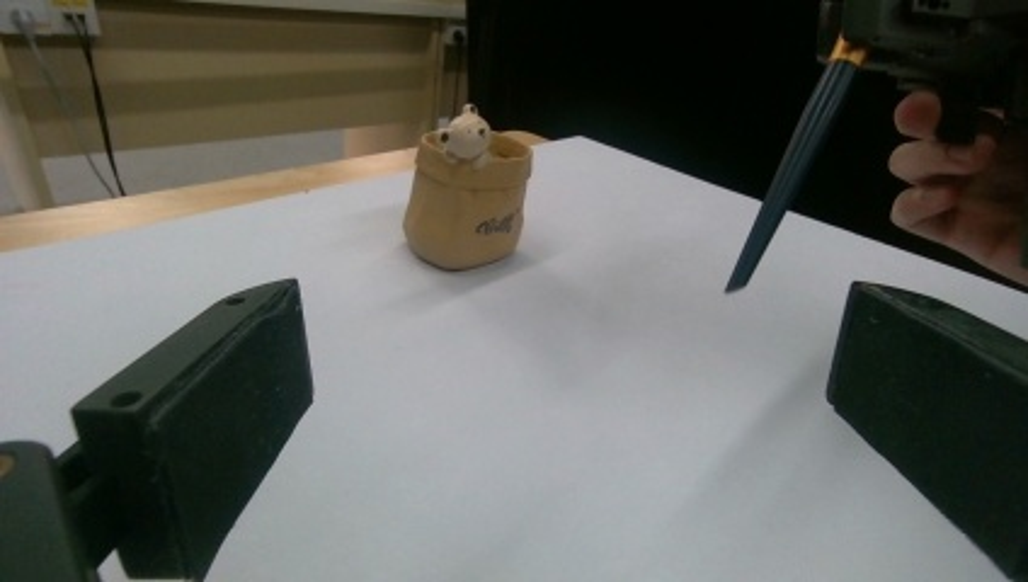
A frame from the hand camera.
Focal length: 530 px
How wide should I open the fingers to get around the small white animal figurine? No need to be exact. 0.03m.
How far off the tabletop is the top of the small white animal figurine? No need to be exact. 0.10m.
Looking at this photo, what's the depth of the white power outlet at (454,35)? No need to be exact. 1.85m.
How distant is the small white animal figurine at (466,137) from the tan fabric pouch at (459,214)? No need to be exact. 0.05m.
